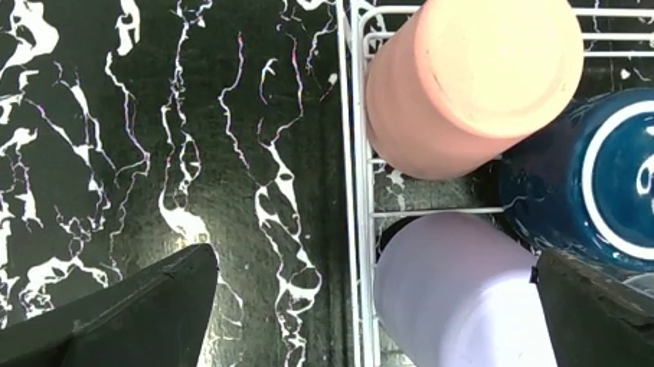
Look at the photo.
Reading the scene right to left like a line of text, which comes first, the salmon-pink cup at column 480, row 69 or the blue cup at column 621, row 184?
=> The blue cup.
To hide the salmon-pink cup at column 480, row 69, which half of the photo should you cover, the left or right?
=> Right.
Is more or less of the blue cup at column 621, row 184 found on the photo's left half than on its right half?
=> Less.
